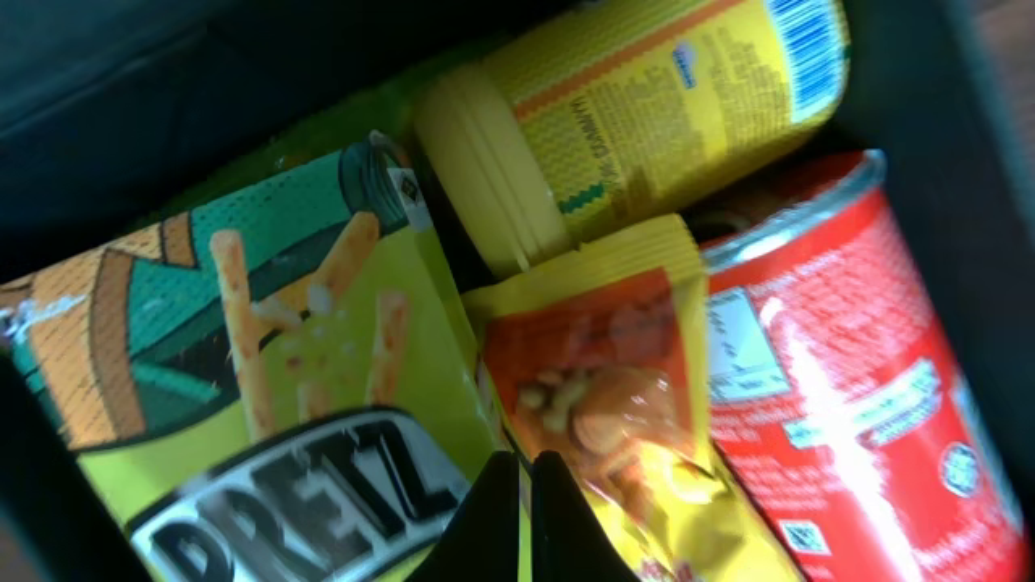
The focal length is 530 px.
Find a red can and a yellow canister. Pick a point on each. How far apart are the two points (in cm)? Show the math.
Red can: at (841, 372), depth ≈ 10.4 cm
Yellow canister: at (649, 97), depth ≈ 10.8 cm
Difference in the image plane ≈ 6.7 cm
Depth difference = 10.8 - 10.4 = 0.4 cm
Total distance = sqrt(difference in the image plane^2 + depth difference^2) = sqrt(6.7^2 + 0.4^2) = 6.7 cm
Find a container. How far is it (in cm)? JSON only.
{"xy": [146, 81], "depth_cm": 9.2}
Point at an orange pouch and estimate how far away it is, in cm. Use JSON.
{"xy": [615, 388], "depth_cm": 10.8}
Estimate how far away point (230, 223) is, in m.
0.093
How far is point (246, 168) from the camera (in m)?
0.135
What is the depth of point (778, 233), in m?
0.101
